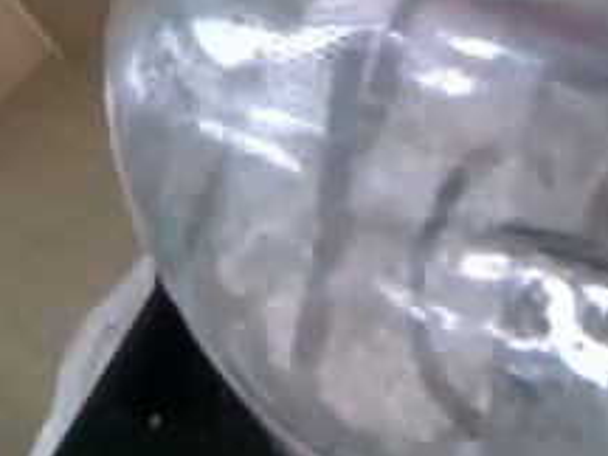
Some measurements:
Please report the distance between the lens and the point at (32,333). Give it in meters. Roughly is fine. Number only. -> 0.66
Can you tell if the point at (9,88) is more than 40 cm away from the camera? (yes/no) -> Yes.
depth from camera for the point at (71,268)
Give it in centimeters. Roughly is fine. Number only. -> 69
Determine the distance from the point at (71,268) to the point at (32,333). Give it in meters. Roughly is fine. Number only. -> 0.05
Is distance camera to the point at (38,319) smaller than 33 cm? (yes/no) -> No.
